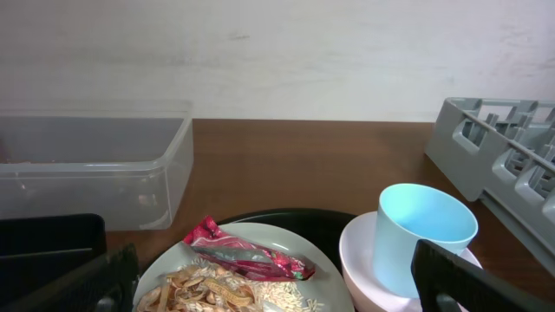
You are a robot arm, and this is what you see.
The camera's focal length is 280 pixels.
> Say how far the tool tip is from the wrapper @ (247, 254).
Something like 187 millimetres.
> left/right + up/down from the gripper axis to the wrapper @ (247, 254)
You'd move 29 millimetres left and 131 millimetres down.
